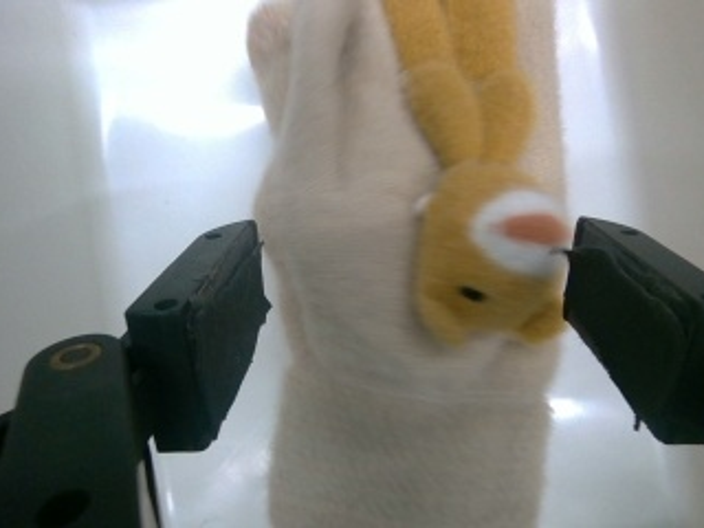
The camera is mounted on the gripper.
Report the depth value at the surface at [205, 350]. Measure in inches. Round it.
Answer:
3 inches
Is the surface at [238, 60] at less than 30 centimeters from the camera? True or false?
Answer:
true
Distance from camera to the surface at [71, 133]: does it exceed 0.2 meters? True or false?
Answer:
false
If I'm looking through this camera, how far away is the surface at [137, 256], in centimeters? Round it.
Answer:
16 centimeters
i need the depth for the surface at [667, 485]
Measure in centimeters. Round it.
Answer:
16 centimeters
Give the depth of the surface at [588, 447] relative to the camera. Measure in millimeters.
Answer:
165 millimeters
